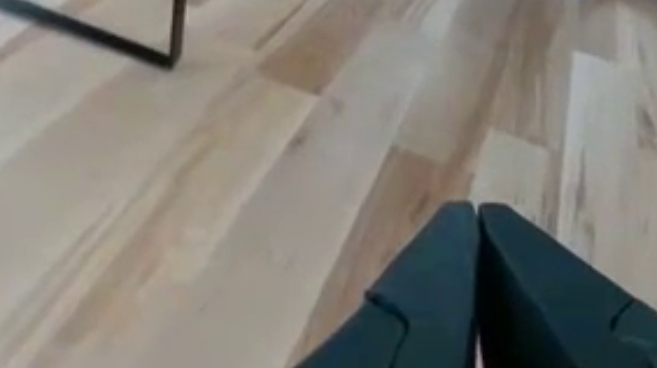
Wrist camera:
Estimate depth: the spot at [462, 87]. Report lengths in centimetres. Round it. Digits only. 44
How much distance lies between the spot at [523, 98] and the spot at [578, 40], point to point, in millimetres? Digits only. 124
